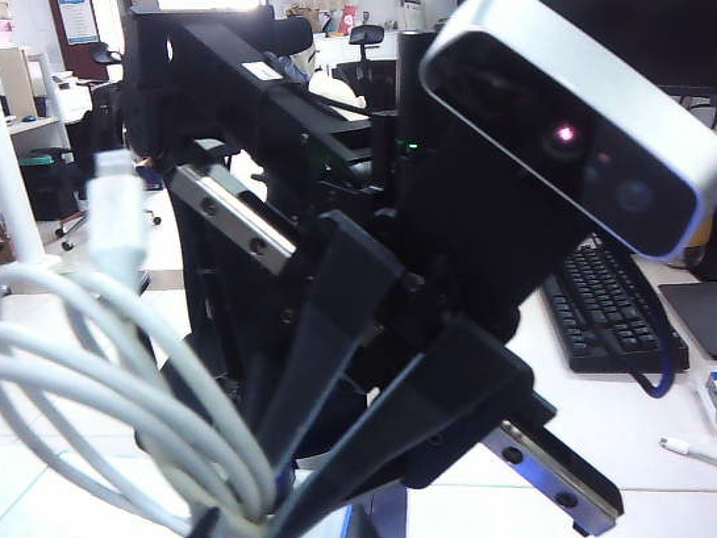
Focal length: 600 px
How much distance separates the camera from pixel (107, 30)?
5.572 m
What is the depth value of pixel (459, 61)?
0.141 m
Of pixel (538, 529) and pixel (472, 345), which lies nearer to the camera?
pixel (472, 345)
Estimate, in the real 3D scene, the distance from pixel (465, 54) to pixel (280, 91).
0.253 m
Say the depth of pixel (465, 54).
0.139 m
